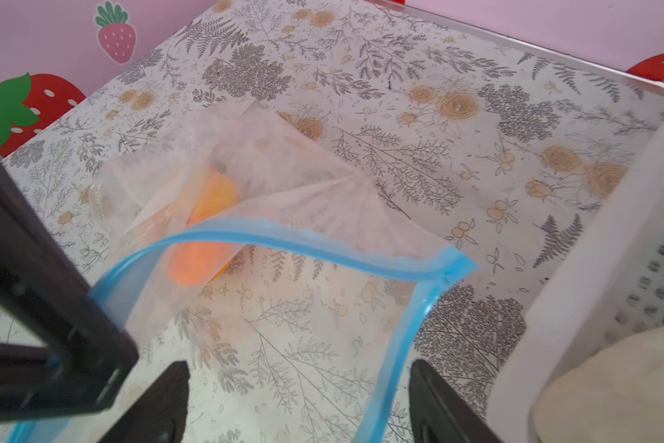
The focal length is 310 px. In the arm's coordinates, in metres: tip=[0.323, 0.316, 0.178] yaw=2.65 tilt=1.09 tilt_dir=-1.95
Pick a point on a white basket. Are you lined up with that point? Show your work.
White basket: at (596, 299)
Going straight down, the gripper lands at: (341, 411)
Gap right in the picture ≈ 0.127 m
Gap up in the picture ≈ 0.033 m
Picture right, in the arm's axes = (cos(yaw), sin(yaw)) = (cos(2.65), sin(2.65)) = (-0.882, 0.472)
Picture up, in the arm's axes = (-sin(yaw), cos(yaw)) = (-0.472, -0.882)
Move = gap right * picture right + gap up * picture up = 0.127 * (-0.882, 0.472) + 0.033 * (-0.472, -0.882) = (-0.128, 0.031) m
Target = tip + move = (0.323, 0.316) + (-0.128, 0.031) = (0.195, 0.347) m
Distance to move = sqrt((-0.128)^2 + 0.031^2) = 0.132 m
Lined up (within 0.02 m)? 0.132 >= 0.02, so no
